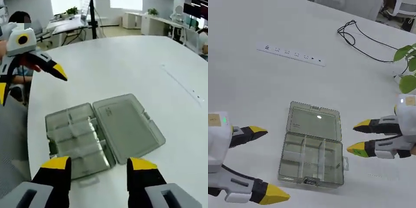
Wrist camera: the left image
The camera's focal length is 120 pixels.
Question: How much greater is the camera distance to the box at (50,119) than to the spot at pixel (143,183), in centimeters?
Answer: 19.6

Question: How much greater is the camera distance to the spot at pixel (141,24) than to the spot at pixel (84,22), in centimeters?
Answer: 242.9

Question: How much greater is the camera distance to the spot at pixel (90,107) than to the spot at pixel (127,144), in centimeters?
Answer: 5.2

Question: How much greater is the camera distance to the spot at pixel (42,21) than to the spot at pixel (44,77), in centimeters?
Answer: 261.7

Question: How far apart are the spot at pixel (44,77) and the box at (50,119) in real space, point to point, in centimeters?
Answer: 27.6

